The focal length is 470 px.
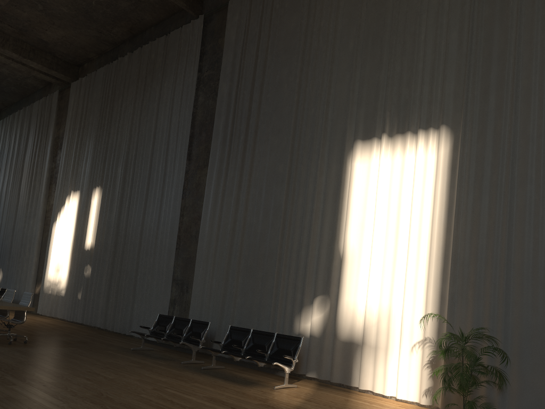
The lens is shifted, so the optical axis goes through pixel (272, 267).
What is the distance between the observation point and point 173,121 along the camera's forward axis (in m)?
12.6

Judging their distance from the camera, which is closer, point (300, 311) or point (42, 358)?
point (42, 358)

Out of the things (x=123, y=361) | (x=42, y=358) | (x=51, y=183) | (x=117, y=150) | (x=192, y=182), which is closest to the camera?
(x=42, y=358)

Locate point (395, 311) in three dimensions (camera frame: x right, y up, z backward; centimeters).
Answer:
(200, -70, -758)

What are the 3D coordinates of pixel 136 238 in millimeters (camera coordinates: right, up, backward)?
(-3799, 808, -13068)

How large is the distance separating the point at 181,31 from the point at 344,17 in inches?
225

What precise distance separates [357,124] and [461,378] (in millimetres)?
4908

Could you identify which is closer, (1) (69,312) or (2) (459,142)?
(2) (459,142)

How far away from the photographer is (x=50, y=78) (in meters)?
17.5

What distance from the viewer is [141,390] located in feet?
20.4

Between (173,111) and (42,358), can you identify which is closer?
(42,358)

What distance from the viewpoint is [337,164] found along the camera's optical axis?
8771mm

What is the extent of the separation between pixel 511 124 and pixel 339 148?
3010 millimetres

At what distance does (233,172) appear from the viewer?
10.7 m

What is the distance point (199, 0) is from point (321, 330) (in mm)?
9708

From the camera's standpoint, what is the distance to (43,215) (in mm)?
17801

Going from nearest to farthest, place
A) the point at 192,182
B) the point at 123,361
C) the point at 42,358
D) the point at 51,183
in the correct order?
the point at 42,358 → the point at 123,361 → the point at 192,182 → the point at 51,183

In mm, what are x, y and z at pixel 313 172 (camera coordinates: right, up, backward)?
(795, 1853, -9132)

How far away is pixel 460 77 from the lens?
739 centimetres

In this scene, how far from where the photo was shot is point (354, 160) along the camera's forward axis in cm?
846

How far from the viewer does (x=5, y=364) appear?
6972 millimetres

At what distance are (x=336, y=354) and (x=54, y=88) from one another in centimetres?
1713

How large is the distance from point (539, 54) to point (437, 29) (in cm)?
177
